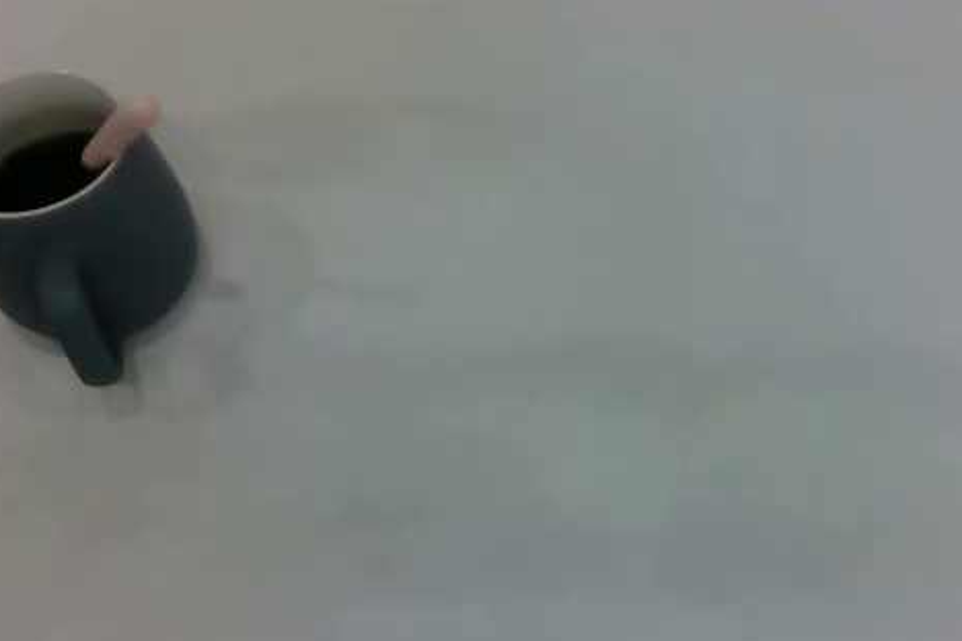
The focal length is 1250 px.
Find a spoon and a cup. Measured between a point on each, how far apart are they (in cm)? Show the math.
Spoon: at (120, 130), depth ≈ 50.6 cm
Cup: at (116, 239), depth ≈ 52.0 cm
Difference in the image plane ≈ 4.2 cm
Depth difference = 52.0 - 50.6 = 1.4 cm
Distance = sqrt(difference in the image plane^2 + depth difference^2) = sqrt(4.2^2 + 1.4^2) = 4.4 cm
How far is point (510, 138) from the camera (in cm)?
62.4
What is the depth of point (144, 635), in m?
0.489
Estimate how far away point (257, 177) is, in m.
0.607
